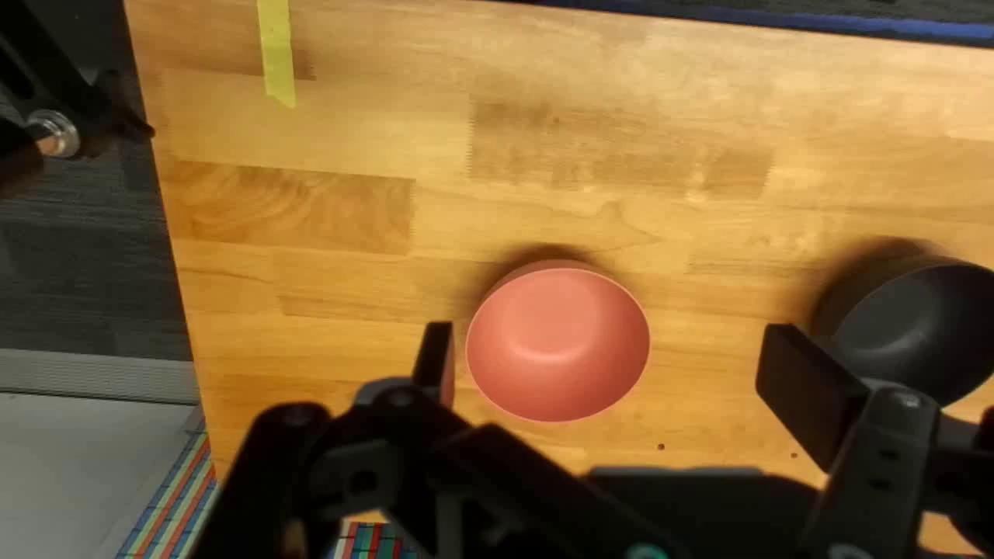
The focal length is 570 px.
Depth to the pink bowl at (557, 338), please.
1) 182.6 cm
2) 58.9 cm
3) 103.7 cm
2
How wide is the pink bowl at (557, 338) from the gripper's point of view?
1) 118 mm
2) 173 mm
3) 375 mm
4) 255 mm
2
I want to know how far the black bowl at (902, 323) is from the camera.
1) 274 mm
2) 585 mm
2
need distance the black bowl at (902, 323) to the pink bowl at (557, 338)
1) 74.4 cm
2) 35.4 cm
2
